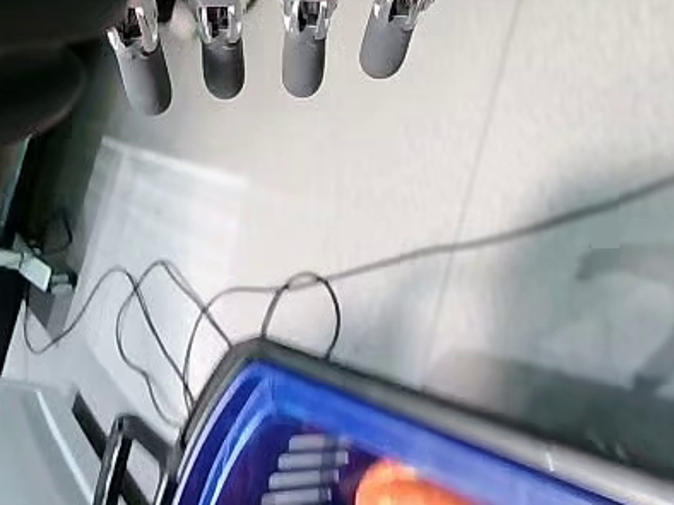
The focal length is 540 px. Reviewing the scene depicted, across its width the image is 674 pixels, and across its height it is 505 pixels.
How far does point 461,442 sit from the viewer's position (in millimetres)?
251

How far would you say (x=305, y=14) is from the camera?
15.0 centimetres

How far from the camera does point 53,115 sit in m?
0.061

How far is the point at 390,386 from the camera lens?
0.939 ft

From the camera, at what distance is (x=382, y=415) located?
27.2 cm

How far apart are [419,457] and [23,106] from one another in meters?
0.242

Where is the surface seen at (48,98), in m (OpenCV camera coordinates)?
(-0.034, -0.018, 0.059)

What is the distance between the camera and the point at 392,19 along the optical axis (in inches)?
6.03

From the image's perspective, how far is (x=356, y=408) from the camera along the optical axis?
28.1 centimetres

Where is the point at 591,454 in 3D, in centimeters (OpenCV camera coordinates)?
(10.0, 8.0, 23.7)

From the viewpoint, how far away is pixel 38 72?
0.182ft

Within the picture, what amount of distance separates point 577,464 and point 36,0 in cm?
24.5

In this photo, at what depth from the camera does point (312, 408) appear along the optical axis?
29.9 cm

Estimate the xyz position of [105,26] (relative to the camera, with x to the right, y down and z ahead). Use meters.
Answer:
(-0.027, -0.027, 0.060)
